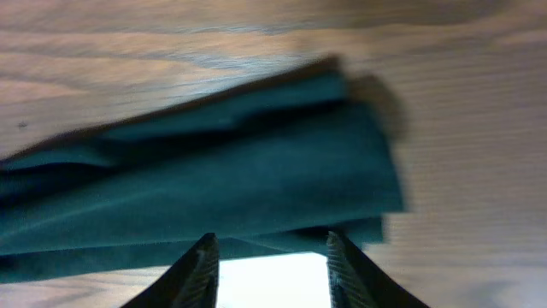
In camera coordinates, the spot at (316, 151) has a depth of 16.5 centimeters.
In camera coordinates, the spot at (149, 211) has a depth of 19.0 centimeters.
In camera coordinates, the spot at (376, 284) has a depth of 6.3 centimeters.
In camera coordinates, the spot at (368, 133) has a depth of 15.9 centimeters.
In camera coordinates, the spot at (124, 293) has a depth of 25.9 centimeters.
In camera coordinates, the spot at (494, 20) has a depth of 14.5 centimeters.
